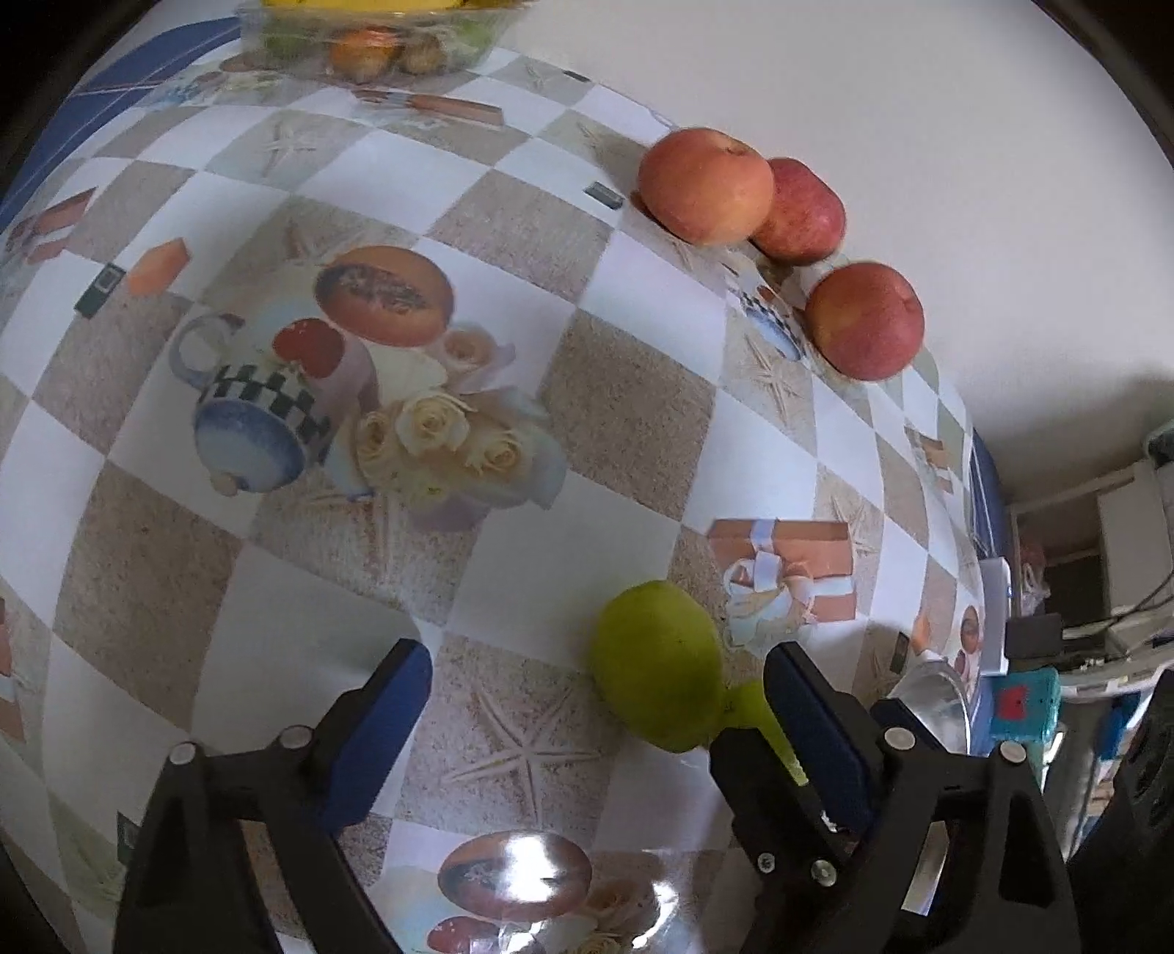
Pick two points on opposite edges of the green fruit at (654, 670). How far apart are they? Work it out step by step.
Actual span ≈ 3.7 cm
Endpoints: (600, 692), (719, 646)
Span in the image = √((719 - 600)² + (692 - 646)²) = 128 px
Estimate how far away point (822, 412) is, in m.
0.222
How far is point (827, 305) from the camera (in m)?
0.223
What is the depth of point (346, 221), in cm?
12.8
